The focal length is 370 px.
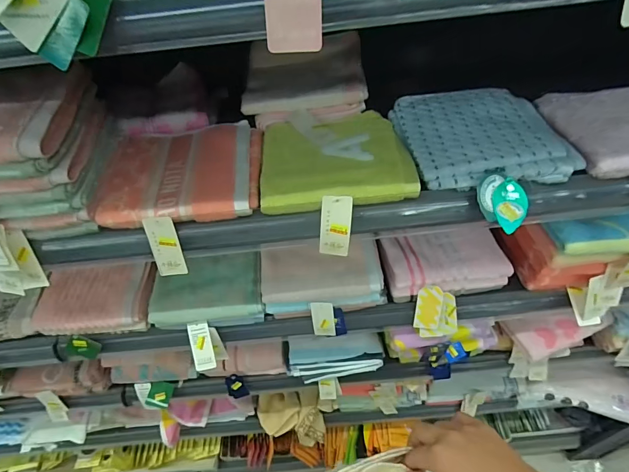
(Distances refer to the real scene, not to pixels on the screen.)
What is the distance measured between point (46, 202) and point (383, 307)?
495mm

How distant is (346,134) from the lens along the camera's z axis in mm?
491

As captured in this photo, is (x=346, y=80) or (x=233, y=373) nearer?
(x=346, y=80)

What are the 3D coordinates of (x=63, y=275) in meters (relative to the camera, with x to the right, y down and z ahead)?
(-0.461, 0.073, 0.676)

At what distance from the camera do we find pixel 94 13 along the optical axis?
0.25 m

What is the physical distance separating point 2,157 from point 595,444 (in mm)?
1695

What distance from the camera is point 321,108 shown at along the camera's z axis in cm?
53.2

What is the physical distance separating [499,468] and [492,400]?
0.79 metres

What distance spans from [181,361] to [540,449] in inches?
53.75

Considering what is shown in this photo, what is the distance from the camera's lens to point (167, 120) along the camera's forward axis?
54.2cm

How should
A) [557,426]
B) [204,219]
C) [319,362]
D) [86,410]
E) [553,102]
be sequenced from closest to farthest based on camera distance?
[204,219]
[553,102]
[319,362]
[86,410]
[557,426]

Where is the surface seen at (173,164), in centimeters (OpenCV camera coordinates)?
(-18.7, -9.5, 48.6)

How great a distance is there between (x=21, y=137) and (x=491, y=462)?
532 millimetres

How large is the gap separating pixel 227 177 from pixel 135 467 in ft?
4.10

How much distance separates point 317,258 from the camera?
1.917ft

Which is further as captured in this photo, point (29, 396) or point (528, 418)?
point (528, 418)

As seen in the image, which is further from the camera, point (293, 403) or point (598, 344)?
point (293, 403)

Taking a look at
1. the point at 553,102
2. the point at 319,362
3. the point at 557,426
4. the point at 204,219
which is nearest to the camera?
the point at 204,219

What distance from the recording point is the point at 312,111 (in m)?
0.53

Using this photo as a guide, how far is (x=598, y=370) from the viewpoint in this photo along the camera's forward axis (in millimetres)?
1022

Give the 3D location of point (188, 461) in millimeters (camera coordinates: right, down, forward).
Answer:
(-425, 759, 1243)

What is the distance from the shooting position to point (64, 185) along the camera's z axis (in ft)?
1.32

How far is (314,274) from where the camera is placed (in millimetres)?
585
